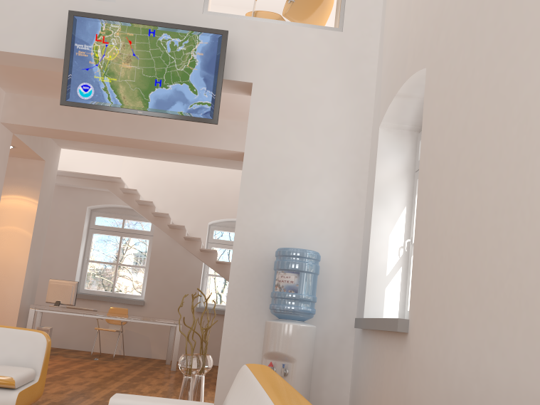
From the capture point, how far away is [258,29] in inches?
229

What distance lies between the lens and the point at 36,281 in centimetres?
1025

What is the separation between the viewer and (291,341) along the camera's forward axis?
4884 millimetres

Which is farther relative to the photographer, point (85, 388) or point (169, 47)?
point (85, 388)

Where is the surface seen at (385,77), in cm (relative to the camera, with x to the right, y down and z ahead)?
(98, -106, 541)

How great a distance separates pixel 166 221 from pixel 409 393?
26.4 ft

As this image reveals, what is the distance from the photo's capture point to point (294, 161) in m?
5.62

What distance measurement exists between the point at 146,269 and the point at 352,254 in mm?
7244

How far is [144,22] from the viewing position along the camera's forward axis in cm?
547

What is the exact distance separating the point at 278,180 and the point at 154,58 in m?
1.52

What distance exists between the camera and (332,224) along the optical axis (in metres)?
5.54

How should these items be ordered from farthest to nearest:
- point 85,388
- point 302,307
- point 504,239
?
point 85,388 > point 302,307 > point 504,239

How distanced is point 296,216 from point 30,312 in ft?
17.8

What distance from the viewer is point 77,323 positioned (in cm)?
1143

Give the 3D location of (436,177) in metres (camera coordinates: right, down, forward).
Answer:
(0.95, -0.14, 3.61)

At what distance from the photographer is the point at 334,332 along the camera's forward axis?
211 inches

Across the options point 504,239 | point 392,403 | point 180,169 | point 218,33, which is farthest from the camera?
point 180,169

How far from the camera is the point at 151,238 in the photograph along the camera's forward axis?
12.1 meters

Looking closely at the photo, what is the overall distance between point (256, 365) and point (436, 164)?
60.1 inches

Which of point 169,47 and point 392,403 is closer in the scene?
point 392,403

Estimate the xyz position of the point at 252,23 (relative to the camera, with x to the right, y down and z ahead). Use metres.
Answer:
(-0.16, -1.65, 5.83)

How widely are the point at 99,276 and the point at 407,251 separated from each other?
9.79 m

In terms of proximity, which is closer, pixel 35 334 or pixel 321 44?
pixel 35 334
